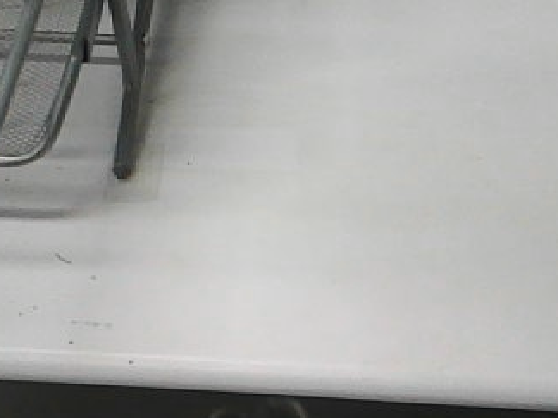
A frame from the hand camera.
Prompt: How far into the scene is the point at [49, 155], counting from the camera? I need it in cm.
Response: Maybe 48cm.

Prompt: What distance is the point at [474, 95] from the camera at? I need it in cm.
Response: Approximately 49cm.

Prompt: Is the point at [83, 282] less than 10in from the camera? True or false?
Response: false

